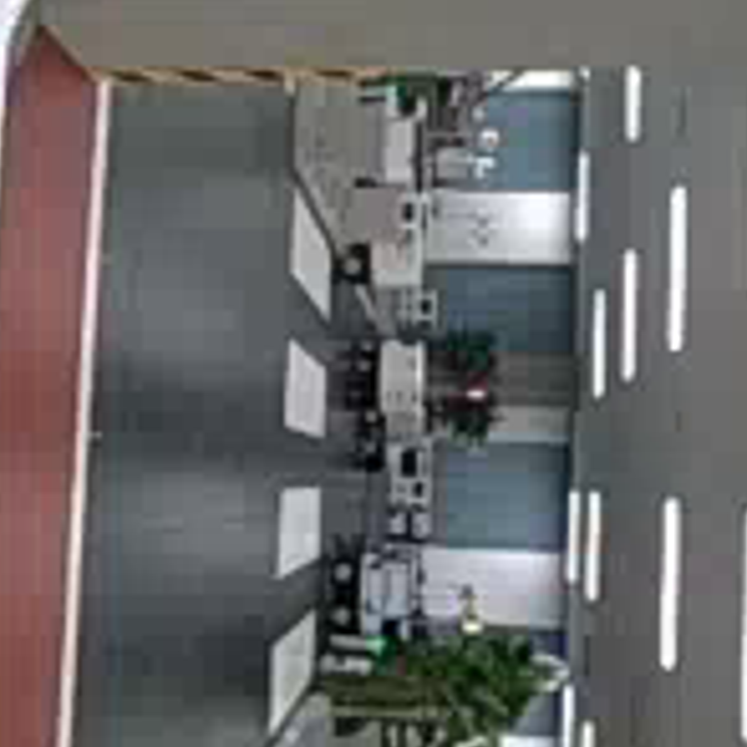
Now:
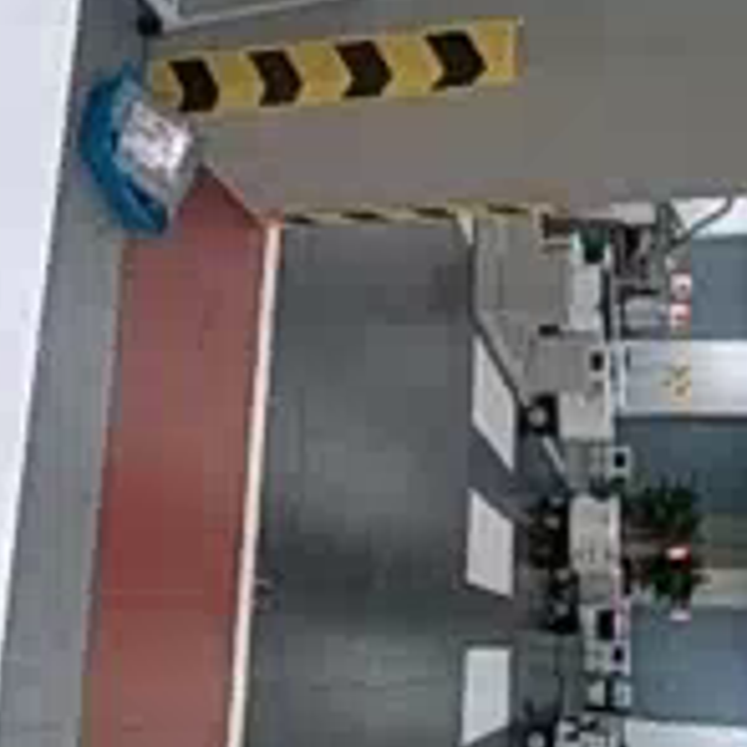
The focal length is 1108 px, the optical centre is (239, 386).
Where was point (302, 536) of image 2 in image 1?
[134, 383]
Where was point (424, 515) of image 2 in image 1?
[246, 362]
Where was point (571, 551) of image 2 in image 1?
[380, 393]
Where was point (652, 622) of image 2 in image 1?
[452, 458]
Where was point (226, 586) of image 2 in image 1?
[63, 440]
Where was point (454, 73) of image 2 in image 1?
out of view
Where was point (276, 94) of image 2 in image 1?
out of view
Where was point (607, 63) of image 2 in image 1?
out of view
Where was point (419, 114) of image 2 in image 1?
out of view
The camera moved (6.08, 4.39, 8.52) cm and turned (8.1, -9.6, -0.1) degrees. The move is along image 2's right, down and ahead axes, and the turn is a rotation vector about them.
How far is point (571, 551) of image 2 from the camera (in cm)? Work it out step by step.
Same point in image 1: (380, 393)
Lens distortion: small
Without the rotation = (380, 393) rotated by (-8.1, 9.6, 0.1) degrees = (578, 555)
Parallax in x = 578 − 571 = 7 px, too small to triangulate
Estimated depth ≈ 1068.5 cm
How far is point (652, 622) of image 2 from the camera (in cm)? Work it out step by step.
Same point in image 1: (452, 458)
Lens distortion: small
Without the rotation = (452, 458) rotated by (-8.1, 9.6, 0.1) degrees = (659, 626)
Parallax in x = 659 − 652 = 7 px, too small to triangulate
Estimated depth ≈ 1351.3 cm
